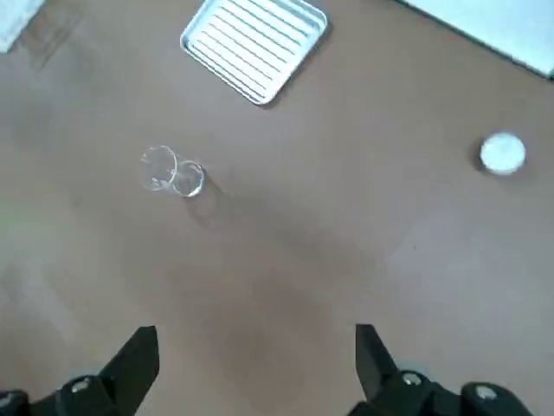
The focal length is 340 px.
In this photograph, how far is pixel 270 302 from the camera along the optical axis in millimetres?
570

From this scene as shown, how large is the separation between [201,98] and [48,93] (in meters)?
0.437

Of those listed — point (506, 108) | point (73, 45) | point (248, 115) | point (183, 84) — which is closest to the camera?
point (506, 108)

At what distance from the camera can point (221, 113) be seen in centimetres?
64.3

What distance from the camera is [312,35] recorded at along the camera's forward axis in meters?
0.596

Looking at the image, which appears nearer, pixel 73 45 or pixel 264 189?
pixel 264 189

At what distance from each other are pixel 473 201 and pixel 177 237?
0.510m

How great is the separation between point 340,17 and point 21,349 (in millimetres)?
953

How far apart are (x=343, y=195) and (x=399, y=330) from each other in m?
0.224

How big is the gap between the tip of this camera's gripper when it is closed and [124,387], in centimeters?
6.3

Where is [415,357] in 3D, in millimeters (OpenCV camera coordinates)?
(203, 218, 490)

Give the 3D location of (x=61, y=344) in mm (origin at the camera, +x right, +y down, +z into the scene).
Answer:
(-462, 287, 707)

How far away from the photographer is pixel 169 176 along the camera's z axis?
26.15 inches

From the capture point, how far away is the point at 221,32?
66.1 centimetres

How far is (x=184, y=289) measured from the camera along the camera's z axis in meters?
0.626

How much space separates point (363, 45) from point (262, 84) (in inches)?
7.40

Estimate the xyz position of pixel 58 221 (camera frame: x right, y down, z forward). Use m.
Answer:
(-0.495, 0.027, 0.748)

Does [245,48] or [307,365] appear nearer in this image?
[307,365]

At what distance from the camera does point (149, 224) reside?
66.8cm

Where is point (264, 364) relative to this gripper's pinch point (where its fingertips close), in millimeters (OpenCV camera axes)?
(-15, 206, 406)

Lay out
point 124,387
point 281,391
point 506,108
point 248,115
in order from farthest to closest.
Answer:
point 248,115
point 281,391
point 506,108
point 124,387

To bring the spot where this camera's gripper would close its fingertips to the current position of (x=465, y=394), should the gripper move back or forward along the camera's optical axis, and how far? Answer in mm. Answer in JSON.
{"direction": "back", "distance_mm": 63}

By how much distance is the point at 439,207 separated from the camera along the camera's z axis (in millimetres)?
503

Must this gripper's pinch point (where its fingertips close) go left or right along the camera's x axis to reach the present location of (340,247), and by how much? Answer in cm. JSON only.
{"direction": "right", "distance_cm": 11.0}

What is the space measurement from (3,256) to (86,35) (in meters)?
0.560

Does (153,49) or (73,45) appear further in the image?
(73,45)

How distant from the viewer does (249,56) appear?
63.4 cm
